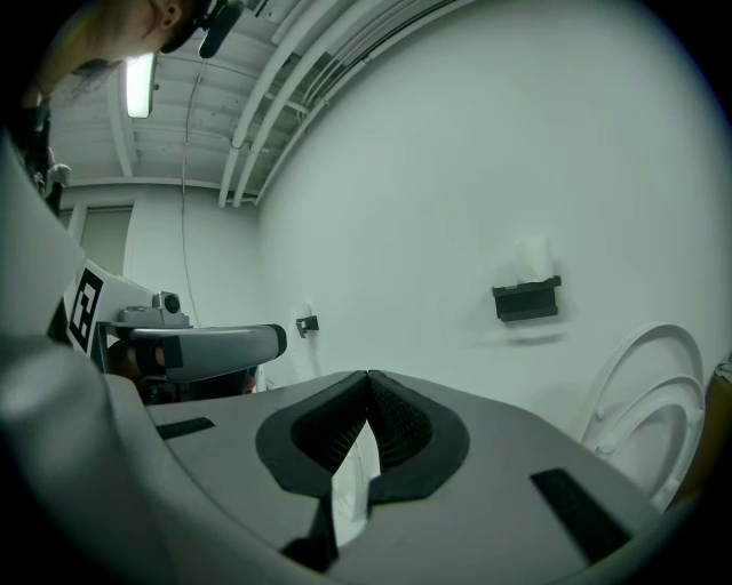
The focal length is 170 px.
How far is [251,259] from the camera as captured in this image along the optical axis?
1.853m

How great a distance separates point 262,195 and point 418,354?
7.929ft

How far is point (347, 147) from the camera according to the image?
0.818 metres

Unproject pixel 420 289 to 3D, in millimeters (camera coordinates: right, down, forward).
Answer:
(197, 3, 619)

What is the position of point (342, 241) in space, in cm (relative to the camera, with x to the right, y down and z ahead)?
(-12.7, -24.9, 88.5)

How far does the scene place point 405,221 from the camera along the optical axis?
0.636 m

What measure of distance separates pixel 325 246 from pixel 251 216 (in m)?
1.716

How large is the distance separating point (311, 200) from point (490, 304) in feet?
3.820

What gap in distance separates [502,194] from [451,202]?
0.547 ft

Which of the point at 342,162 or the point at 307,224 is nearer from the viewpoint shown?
the point at 342,162

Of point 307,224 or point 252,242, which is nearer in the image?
point 307,224

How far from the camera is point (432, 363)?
1.969ft

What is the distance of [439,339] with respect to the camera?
578mm

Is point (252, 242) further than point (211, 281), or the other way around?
point (252, 242)

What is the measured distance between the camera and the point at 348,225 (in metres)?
0.848

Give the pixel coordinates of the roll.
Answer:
(533,261)

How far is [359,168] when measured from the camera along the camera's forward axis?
76.9 centimetres

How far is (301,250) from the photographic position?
1.194 meters
